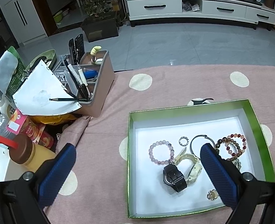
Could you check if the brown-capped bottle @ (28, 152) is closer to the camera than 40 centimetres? yes
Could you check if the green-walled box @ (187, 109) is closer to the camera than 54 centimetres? yes
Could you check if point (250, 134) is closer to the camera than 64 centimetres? yes
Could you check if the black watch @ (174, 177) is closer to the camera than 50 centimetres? yes
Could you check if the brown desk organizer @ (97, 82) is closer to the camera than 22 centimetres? no
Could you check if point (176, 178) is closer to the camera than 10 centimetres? no
